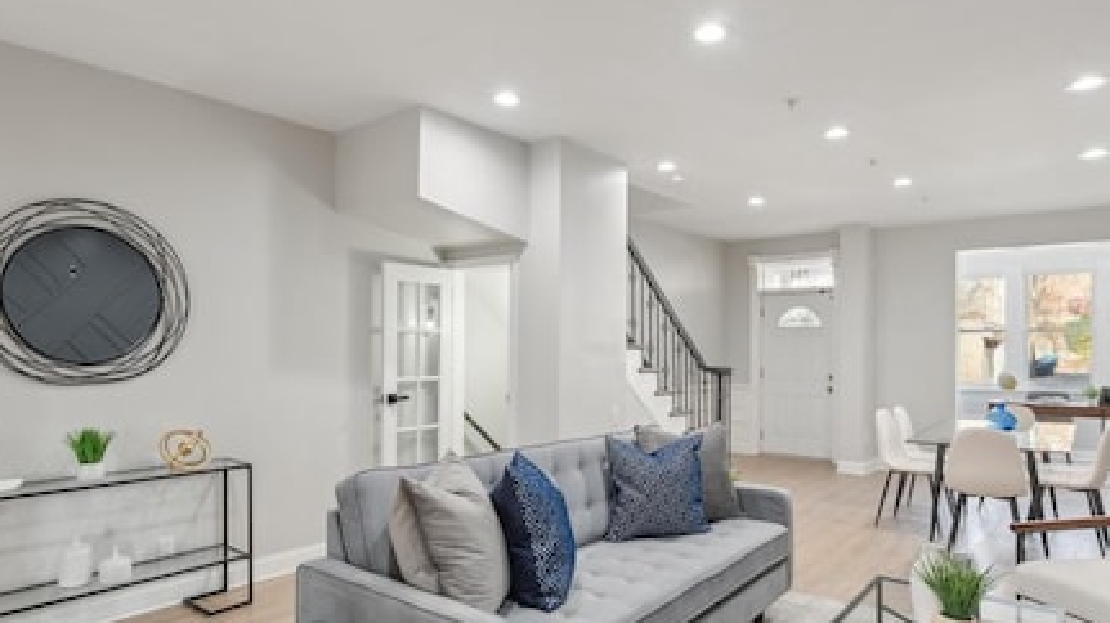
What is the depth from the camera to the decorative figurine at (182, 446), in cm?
366.9
